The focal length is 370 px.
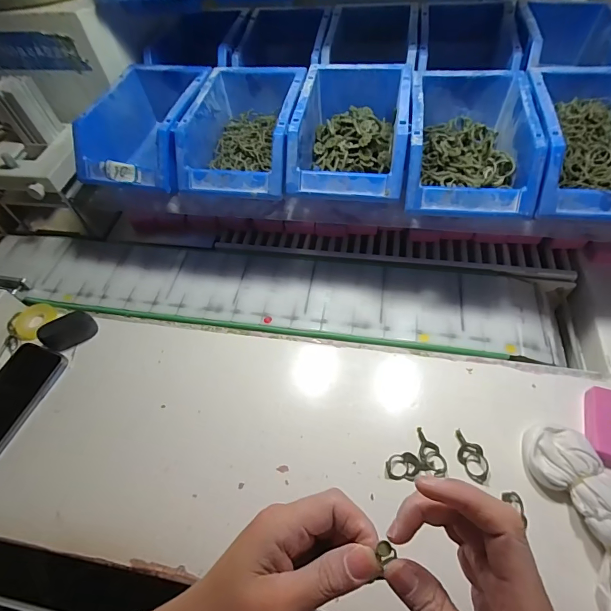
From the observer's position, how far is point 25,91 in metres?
0.496

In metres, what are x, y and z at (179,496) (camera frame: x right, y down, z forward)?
(-0.127, 0.192, 0.375)

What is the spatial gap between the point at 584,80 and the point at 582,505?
0.437 meters

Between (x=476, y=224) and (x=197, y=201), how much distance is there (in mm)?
323

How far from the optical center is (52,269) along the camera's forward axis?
1.800 feet

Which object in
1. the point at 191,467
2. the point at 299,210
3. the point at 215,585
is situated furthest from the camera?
the point at 299,210

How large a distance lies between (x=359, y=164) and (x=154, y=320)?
32.7cm

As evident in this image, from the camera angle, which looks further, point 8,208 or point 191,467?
point 8,208

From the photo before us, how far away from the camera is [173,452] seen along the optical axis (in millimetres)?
402

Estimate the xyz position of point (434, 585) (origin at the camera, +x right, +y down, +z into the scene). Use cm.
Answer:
(6.7, 14.6, 19.5)

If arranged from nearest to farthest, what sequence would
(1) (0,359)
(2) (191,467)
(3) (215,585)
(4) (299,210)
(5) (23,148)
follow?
(3) (215,585) → (2) (191,467) → (4) (299,210) → (1) (0,359) → (5) (23,148)

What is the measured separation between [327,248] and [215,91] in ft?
0.807

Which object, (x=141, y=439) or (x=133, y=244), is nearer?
(x=141, y=439)

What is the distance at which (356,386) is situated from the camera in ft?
1.398

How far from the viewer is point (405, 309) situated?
18.26 inches

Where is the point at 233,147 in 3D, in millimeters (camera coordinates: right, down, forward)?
(-89, -195, 461)

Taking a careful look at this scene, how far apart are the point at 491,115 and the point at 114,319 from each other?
0.541 meters

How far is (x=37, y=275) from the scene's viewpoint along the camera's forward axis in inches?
21.22

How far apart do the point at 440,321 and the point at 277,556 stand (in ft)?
1.069

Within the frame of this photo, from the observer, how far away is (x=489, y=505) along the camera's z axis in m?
0.181

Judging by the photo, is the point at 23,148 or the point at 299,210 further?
the point at 23,148

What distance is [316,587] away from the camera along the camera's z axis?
197mm

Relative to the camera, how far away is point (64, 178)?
0.525 metres
